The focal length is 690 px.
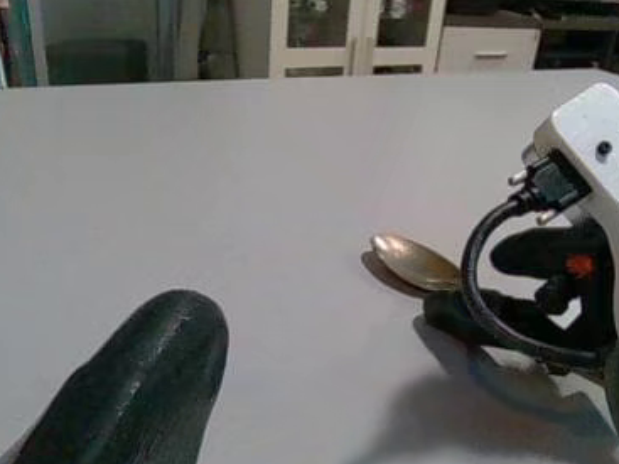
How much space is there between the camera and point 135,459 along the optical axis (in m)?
0.068

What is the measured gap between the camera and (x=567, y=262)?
26.4 centimetres

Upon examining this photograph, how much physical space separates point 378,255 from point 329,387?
0.370ft

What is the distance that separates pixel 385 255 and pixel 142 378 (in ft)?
0.941

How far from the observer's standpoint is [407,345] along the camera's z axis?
290mm

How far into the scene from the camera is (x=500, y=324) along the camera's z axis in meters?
0.262

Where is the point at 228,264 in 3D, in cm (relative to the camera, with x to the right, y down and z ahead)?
(-3.9, 1.6, 34.4)

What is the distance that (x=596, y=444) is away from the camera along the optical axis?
0.237m

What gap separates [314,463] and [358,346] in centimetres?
7.2

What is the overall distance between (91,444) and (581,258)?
23.1cm

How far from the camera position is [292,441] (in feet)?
0.763

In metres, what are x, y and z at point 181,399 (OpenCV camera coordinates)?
(-0.015, 0.020, 0.081)

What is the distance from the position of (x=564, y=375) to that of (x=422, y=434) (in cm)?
7.5

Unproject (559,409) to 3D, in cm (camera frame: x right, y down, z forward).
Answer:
(9.7, 6.8, 25.4)

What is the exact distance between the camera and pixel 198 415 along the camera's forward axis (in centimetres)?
8.9

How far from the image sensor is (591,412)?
0.828 feet

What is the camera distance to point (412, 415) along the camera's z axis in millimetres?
247
